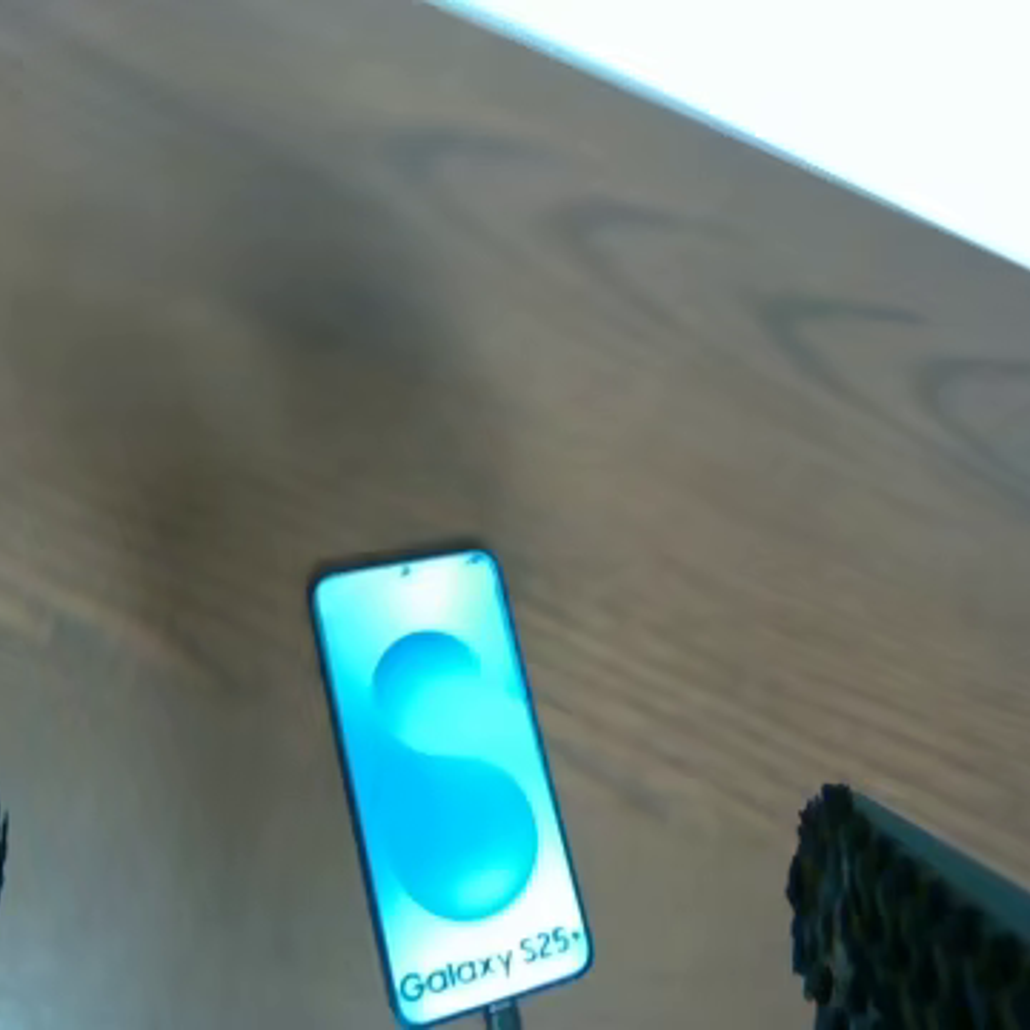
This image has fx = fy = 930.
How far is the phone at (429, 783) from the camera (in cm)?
34.4
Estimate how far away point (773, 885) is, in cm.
36.2
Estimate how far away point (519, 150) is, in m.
0.441
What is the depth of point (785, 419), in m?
0.437
